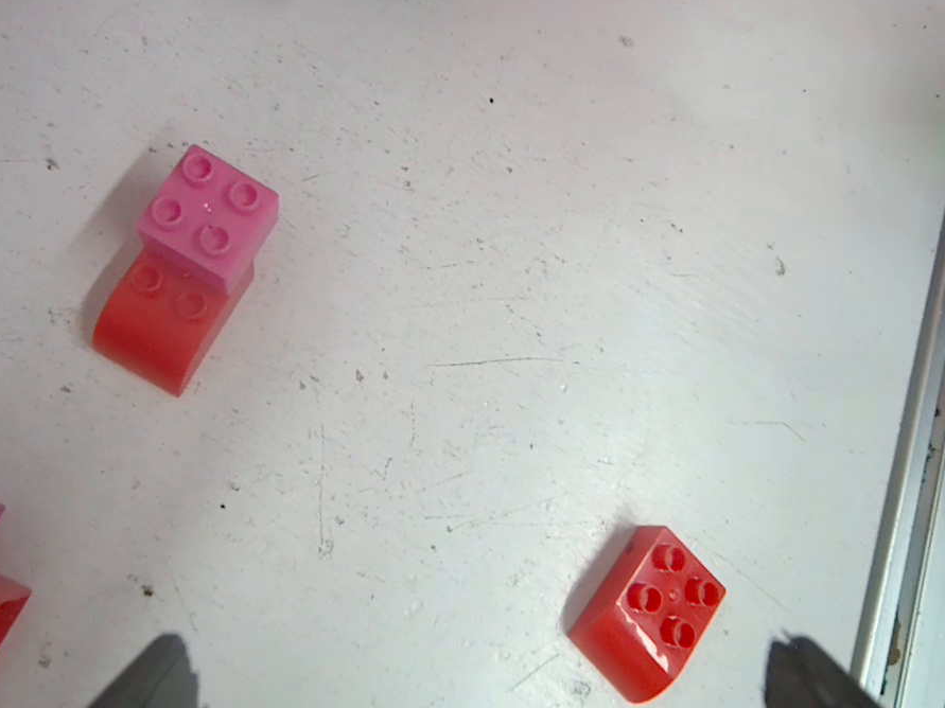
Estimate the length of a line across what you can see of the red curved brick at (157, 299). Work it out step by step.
Physical size ≈ 3.3 cm
Opposite edges: (123, 279), (216, 336)
Size in pixels = √((216 - 123)² + (336 - 279)²) = 109 px
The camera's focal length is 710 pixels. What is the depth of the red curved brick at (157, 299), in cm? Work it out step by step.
Depth = focal length · physical size / size in pixels = 710 · 3.3 / 109 = 21.5 cm
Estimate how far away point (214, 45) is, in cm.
28.0
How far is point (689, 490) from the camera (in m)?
0.282
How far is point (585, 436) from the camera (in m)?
0.276
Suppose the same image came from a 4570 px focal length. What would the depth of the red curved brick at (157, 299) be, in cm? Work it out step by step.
Depth = focal length · physical size / size in pixels = 4570 · 3.3 / 109 = 138.4 cm
